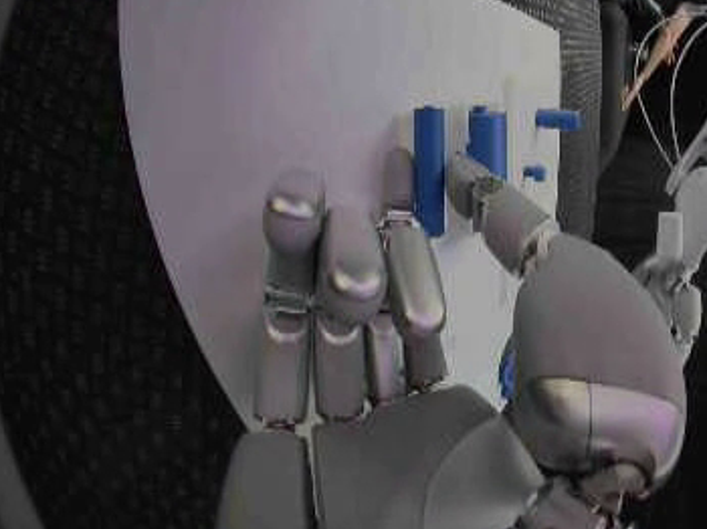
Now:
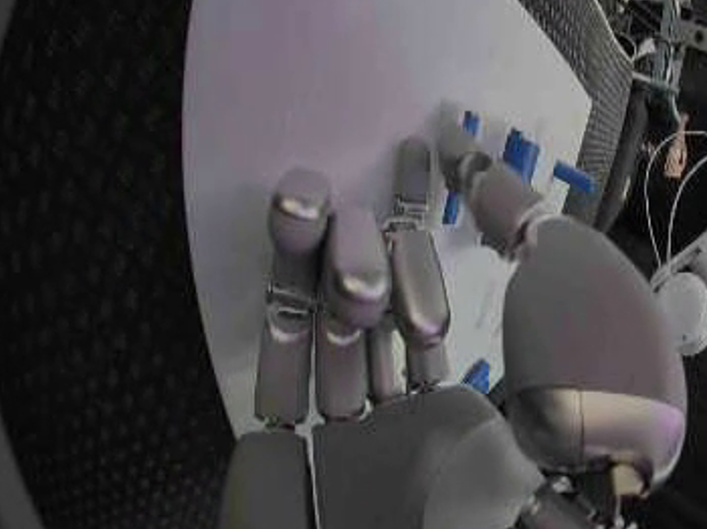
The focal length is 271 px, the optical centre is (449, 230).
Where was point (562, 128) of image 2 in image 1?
[534, 75]
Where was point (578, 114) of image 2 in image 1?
[548, 53]
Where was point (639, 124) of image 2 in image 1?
[619, 28]
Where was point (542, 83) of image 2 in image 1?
[501, 45]
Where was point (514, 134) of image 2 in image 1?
[477, 112]
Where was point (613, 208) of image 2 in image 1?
[616, 121]
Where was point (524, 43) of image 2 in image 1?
[470, 17]
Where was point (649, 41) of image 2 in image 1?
out of view
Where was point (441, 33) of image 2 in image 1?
[382, 55]
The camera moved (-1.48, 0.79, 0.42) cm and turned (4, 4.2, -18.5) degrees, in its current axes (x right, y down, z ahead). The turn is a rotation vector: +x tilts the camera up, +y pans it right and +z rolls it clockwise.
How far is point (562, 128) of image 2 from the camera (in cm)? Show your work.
In image 1: (534, 75)
Lens distortion: too large to triangulate
Depth ≈ 24.9 cm
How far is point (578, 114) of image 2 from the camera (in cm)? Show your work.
In image 1: (548, 53)
Lens distortion: too large to triangulate
Depth ≈ 27.9 cm
